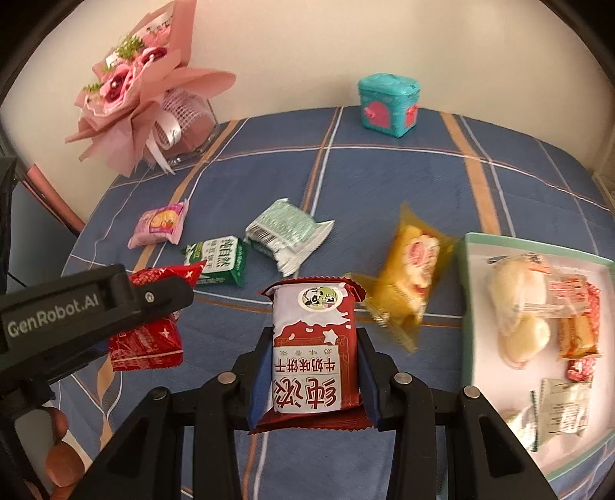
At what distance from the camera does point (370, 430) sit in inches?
5.76

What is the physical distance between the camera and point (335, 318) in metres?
0.108

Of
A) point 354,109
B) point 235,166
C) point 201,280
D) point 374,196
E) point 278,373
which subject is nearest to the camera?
point 278,373

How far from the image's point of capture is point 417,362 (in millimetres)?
164

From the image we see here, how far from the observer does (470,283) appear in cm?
15.5

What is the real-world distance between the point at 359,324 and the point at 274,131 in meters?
0.352

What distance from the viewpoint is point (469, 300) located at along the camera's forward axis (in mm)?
154

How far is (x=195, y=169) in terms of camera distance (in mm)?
355

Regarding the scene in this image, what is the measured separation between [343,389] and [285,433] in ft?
0.345

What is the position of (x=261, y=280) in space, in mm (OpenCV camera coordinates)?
(-48, 9, 226)

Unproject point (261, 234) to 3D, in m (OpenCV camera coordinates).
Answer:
(-0.047, -0.035, 0.218)

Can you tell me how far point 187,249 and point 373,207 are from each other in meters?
0.206

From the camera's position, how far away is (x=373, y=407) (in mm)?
70

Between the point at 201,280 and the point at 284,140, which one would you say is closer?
the point at 201,280

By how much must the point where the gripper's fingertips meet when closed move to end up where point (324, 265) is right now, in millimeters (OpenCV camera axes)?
(11, -41, 91)

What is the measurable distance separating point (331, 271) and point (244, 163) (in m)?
0.231

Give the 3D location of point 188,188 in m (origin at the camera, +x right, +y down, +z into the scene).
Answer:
(-0.199, -0.133, 0.328)

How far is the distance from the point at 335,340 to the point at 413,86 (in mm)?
348

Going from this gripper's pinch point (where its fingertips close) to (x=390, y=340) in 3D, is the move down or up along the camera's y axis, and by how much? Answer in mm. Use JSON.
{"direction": "down", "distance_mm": 20}

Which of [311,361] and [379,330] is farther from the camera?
[379,330]

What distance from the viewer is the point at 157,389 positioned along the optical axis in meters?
0.064

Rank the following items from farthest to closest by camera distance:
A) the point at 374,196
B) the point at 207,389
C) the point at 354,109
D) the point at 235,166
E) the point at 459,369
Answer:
1. the point at 354,109
2. the point at 235,166
3. the point at 374,196
4. the point at 459,369
5. the point at 207,389

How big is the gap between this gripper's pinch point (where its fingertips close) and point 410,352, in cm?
9.2

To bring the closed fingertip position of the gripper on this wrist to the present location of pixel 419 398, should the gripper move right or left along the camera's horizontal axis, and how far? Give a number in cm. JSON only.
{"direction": "right", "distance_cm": 3.5}

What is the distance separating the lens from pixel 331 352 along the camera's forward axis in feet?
0.328

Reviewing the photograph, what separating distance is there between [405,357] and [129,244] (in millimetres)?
372

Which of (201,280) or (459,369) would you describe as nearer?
(459,369)
